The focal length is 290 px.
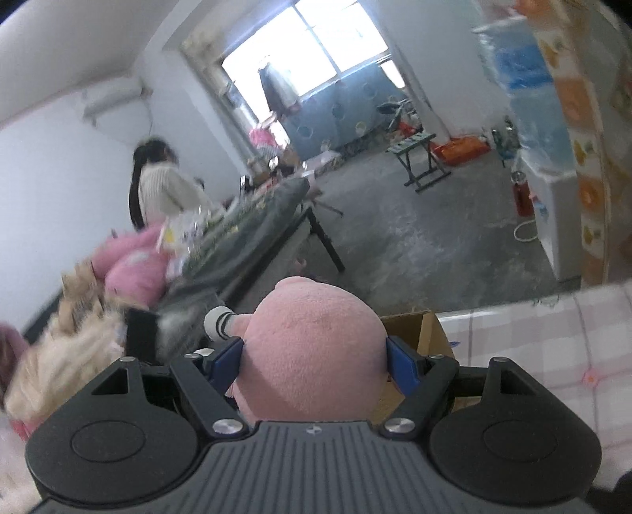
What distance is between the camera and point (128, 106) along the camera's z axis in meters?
2.381

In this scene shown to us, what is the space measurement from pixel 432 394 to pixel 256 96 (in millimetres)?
4068

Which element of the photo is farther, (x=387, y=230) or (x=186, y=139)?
(x=186, y=139)

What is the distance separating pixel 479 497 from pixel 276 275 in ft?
3.603

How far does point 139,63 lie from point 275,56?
1.677 m

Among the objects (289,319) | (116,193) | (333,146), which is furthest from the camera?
(333,146)

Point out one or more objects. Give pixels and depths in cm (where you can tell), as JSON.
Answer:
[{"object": "pink plush toy", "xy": [312, 352], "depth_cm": 10.9}, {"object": "checked tablecloth", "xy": [553, 348], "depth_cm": 22.1}, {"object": "cardboard box", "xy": [419, 328]}, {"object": "long table", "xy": [253, 237], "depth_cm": 93.1}]

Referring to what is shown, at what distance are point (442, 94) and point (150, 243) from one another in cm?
206.5

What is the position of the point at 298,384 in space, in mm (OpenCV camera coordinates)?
(-6, 42, 104)

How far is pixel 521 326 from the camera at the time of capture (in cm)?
26.8

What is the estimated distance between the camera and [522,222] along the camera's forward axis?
963 millimetres

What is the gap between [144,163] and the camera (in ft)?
3.667

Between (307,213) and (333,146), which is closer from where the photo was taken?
(307,213)

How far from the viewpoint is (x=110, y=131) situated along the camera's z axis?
222.0cm

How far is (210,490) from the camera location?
0.037m

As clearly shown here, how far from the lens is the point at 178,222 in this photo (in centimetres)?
98.3

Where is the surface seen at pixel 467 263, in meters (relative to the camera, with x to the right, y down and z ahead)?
(0.575, -0.033, 1.015)

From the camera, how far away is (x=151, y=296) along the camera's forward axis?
0.846 metres
